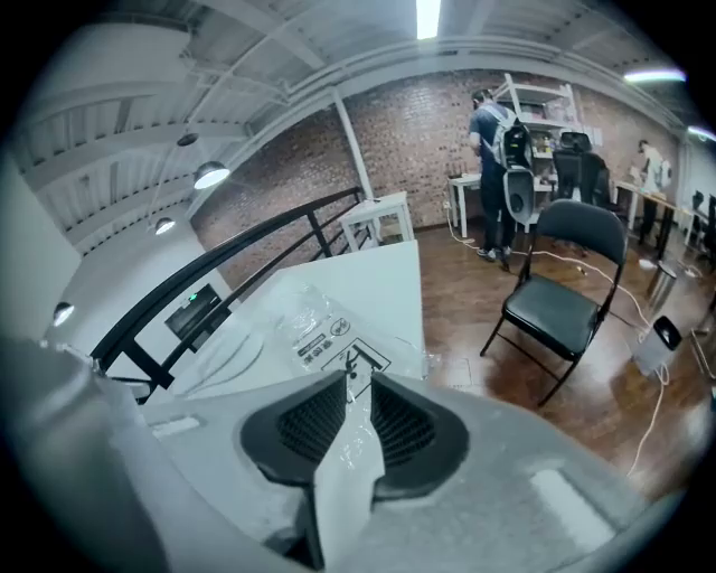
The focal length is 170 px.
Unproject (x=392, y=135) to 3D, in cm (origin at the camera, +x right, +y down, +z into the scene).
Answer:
(47.0, -219.1, 196.6)

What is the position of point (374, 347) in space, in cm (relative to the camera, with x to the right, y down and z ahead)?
(2.1, 8.9, 24.0)

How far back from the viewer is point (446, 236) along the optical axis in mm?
2215

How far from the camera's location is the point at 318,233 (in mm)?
1435

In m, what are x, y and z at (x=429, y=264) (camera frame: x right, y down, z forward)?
(0.766, -0.245, 1.793)

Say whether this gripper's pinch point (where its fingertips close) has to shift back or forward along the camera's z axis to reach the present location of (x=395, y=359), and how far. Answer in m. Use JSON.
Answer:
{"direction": "forward", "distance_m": 0.104}

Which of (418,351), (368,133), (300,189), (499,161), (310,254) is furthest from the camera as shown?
(310,254)

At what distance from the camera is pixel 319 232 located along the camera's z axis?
1.441 meters

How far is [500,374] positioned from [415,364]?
3.055 ft

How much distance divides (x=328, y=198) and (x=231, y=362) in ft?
5.733

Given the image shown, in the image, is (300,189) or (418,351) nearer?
(418,351)

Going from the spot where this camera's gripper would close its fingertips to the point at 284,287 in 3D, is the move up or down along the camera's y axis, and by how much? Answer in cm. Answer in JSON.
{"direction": "up", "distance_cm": 5.2}

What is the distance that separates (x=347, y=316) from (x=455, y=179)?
2404 mm

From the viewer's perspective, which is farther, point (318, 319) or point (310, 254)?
point (310, 254)

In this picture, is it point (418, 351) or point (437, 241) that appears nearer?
point (418, 351)

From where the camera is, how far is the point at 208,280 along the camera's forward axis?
441.2 cm

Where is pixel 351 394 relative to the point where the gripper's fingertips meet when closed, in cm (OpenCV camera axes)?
(-0.3, 8.0, 8.3)

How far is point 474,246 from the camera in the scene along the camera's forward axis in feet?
5.876

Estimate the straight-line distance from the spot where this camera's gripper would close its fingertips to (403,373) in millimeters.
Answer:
116

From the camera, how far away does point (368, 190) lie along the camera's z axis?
2408 mm

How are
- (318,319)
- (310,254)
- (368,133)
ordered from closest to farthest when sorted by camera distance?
(318,319), (368,133), (310,254)

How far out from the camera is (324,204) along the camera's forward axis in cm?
158.4

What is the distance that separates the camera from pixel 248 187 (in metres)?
2.922

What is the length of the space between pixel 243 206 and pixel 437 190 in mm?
3972

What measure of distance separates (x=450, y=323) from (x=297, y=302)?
3.496ft

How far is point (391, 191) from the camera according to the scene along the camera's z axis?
246.4 cm

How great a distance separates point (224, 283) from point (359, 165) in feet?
18.555
